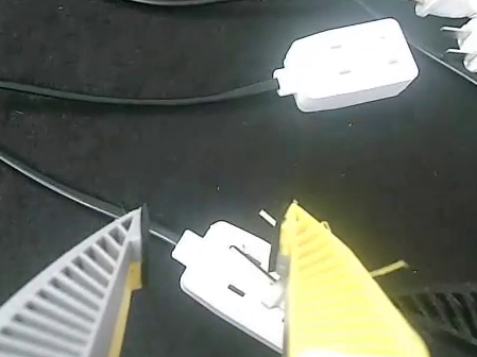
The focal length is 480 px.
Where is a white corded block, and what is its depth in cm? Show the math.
Pixel: (360, 64)
Endpoints: (278, 81), (410, 52)
Size in pixels = √((410 - 278)² + (81 - 52)²) = 135 px
Physical size ≈ 5.5 cm
Distance from the camera = focal length · physical size / size in pixels = 480 · 5.5 / 135 = 19.6 cm
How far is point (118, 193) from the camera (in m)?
0.188
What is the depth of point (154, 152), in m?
0.195
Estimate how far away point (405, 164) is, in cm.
21.0
